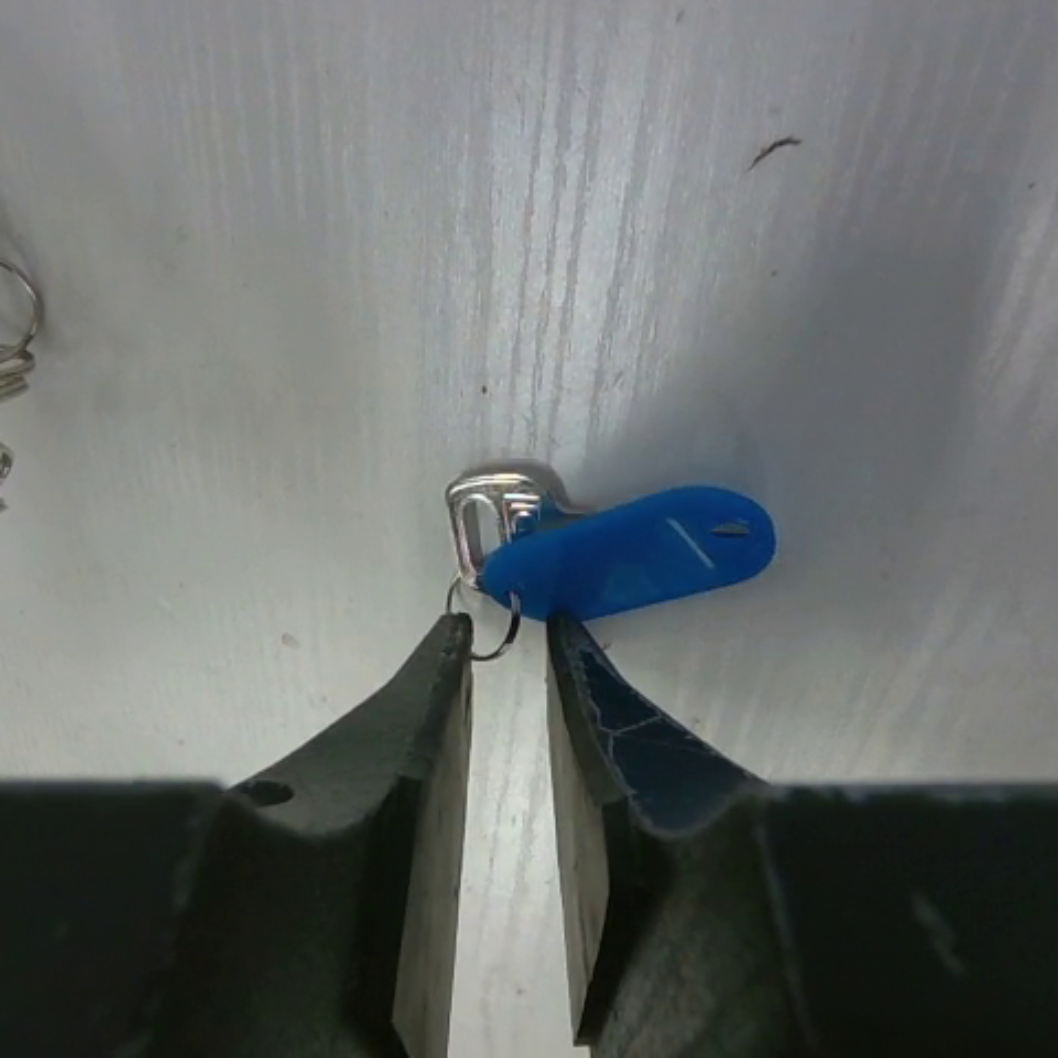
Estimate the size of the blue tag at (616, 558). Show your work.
Actual size ≈ 4.8 cm
Edge pixels: (485, 591), (769, 520)
Size in pixels = √((769 - 485)² + (591 - 520)²) = 293 px
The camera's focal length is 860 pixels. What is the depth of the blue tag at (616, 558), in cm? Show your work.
Distance from the camera = focal length × actual size / size in pixels = 860 × 4.8 / 293 = 14.1 cm
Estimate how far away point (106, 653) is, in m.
0.206
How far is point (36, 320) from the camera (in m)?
0.163
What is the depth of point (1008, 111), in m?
0.097
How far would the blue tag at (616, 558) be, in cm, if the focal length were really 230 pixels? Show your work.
Distance from the camera = focal length × actual size / size in pixels = 230 × 4.8 / 293 = 3.8 cm
